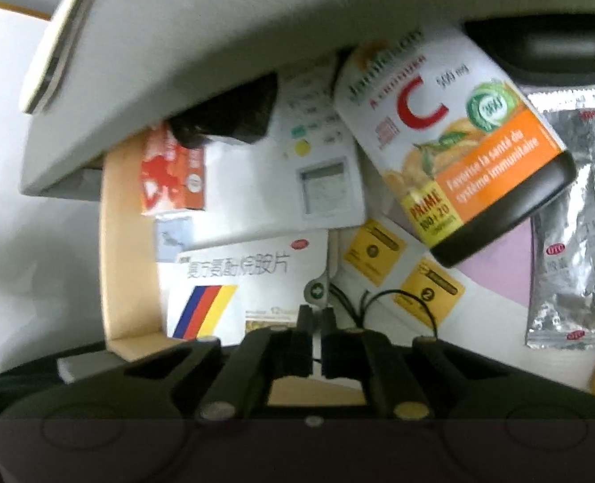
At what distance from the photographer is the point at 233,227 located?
0.777 feet

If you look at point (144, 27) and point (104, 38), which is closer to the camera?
point (144, 27)

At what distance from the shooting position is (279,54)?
0.062 meters

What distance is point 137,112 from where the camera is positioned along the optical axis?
0.288 ft

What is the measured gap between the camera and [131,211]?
0.878 feet

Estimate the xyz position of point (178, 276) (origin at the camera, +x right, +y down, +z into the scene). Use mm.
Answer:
(-100, 30, 262)

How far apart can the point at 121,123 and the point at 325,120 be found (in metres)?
0.120

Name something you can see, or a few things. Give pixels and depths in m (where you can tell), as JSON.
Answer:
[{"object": "silver sachets", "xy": [584, 235], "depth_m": 0.106}, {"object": "white medicine box", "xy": [241, 284], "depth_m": 0.219}, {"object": "thin black cord", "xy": [389, 290]}, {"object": "open drawer", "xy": [130, 258], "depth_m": 0.266}, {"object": "white remote", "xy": [321, 169], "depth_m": 0.187}]

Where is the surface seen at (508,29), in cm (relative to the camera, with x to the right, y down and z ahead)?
(9.8, -10.0, 10.6)

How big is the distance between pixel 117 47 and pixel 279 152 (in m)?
0.130

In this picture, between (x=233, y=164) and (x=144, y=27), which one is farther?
(x=233, y=164)

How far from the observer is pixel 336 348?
8.9 cm

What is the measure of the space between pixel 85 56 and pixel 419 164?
17.0 centimetres

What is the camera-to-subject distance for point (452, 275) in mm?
154

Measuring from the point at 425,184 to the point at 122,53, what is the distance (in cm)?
12.0

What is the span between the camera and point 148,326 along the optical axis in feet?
0.907

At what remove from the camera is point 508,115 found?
8.9 cm

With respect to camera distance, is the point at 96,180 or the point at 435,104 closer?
the point at 435,104
